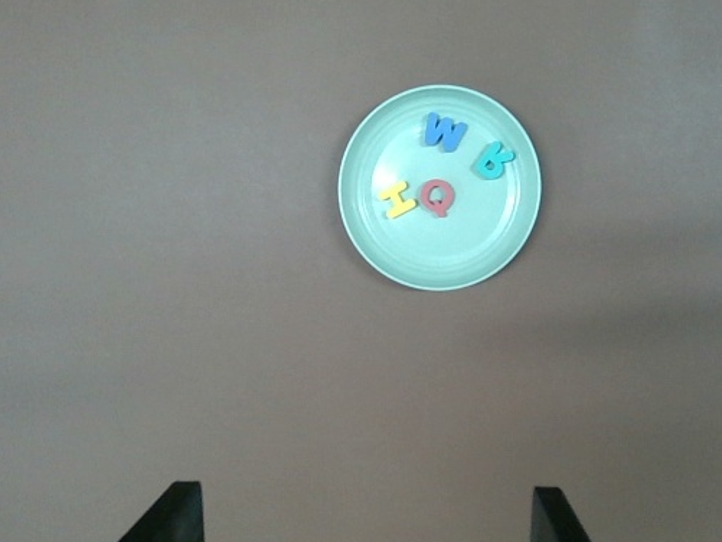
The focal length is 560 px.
Query: How much reach is still needed along the approach axis to get level with the green plate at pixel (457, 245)?
a) 235 mm b) 423 mm c) 1364 mm d) 759 mm
Result: b
Query: Is the green plate leftwards compared to the claw?
a) Yes b) No
Result: b
Query: Tell me the up/down offset of the green plate relative to the end effector's line of sight in the wrist image.
a) down by 85 mm b) up by 85 mm
Result: b
